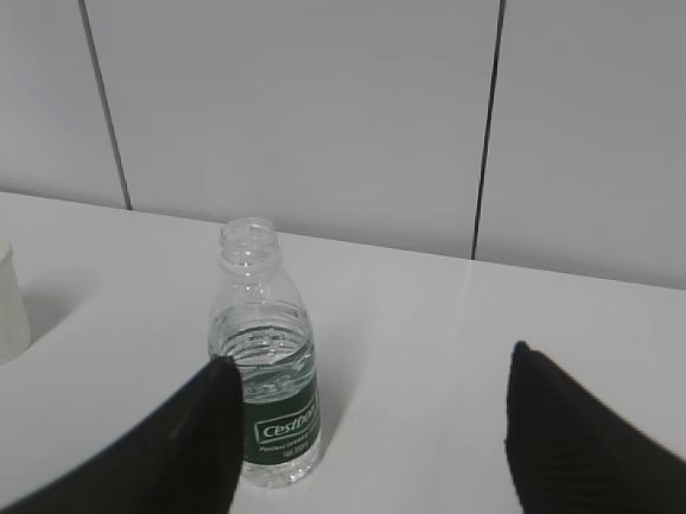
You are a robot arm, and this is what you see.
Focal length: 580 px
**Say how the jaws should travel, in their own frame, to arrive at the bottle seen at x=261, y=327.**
Left 6.0 centimetres, down 9.2 centimetres, forward 18.0 centimetres

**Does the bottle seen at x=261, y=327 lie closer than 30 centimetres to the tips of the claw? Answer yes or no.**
Yes

